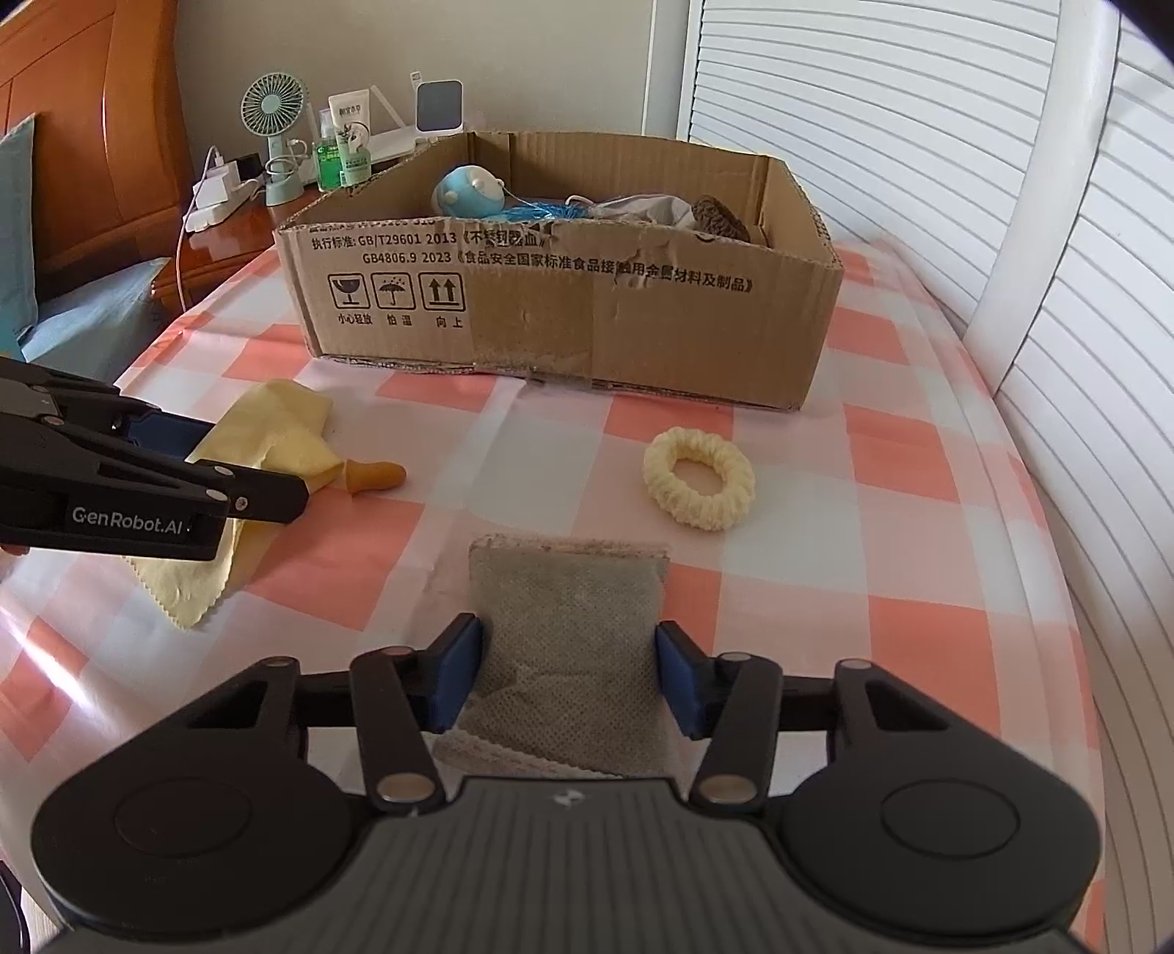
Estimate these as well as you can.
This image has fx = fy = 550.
Looking at the picture, what's the actual width of the cream scrunchie at (x=715, y=511) (meters)? Roughly is fine. Just the number.
Answer: 0.04
Which of the cream scrunchie at (x=715, y=511) and the blue plush toy at (x=470, y=190) is at the greater distance from the camera?
Answer: blue plush toy
Find the distance between the cloth at (x=894, y=538) and the camera. Measure in meters. Roughly is fine. Just the number.
Answer: 0.19
